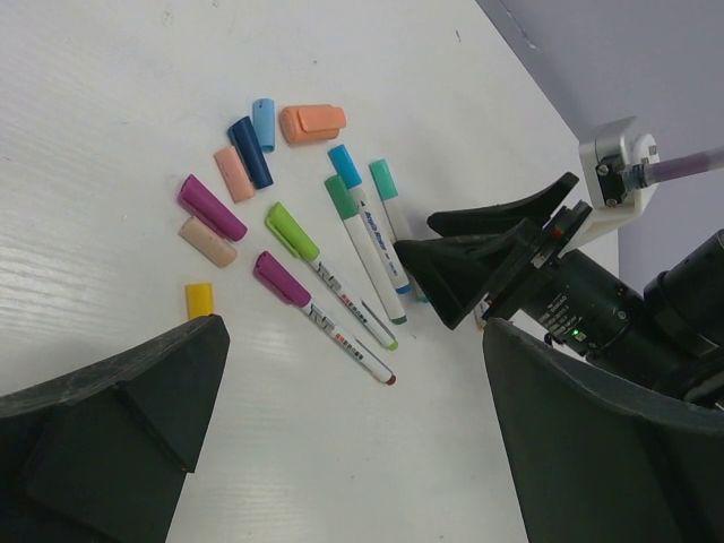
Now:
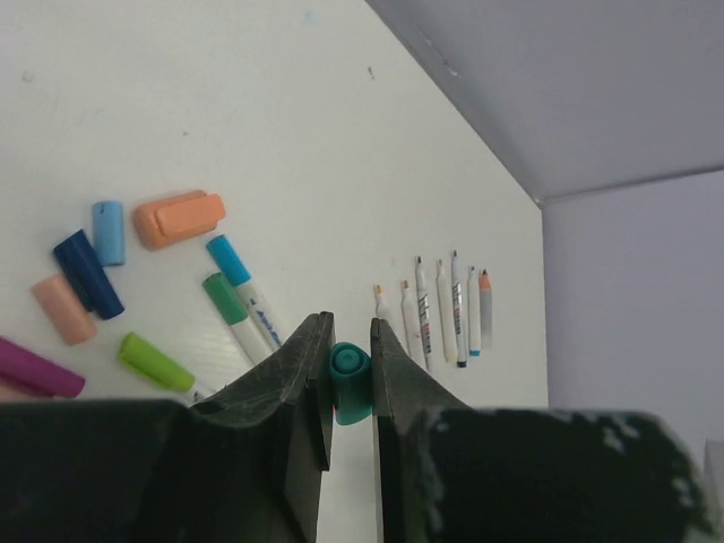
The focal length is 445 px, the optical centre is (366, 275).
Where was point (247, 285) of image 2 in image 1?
[358, 188]
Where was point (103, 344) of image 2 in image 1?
[257, 207]
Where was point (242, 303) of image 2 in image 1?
[354, 204]
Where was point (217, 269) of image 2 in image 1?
[336, 173]
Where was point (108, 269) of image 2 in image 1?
[263, 151]
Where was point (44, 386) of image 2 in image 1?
[223, 223]
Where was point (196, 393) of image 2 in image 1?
[320, 262]
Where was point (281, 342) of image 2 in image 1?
[382, 242]
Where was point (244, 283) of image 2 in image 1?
[357, 186]
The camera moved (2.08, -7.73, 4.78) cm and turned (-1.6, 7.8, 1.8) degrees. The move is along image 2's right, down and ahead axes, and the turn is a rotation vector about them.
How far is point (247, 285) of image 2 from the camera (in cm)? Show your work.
In image 1: (358, 188)
Lens distortion: small
Corrected for the turn = (358, 188) rotated by (1.6, -7.8, -1.8) degrees = (294, 175)
Shift in y = 175 − 285 = -110 px
Pixels from centre = 175 − 275 = -100 px
Depth = (focal length × move down − pixels from centre × move ahead) / shift = (445 × (-7.73) − (-100) × 4.78) / (-110) = (-3439.85 − (-478)) / (-110) = -2961.85 / (-110) = 26.9 cm
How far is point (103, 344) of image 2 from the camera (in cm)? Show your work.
In image 1: (257, 207)
Lens distortion: small
Corrected for the turn = (257, 207) rotated by (1.6, -7.8, -1.8) degrees = (187, 195)
Shift in y = 195 − 344 = -149 px
Pixels from centre = 195 − 275 = -80 px
Depth = (focal length × move down − pixels from centre × move ahead) / shift = (445 × (-7.73) − (-80) × 4.78) / (-149) = (-3439.85 − (-382.4)) / (-149) = -3057.45 / (-149) = 20.5 cm
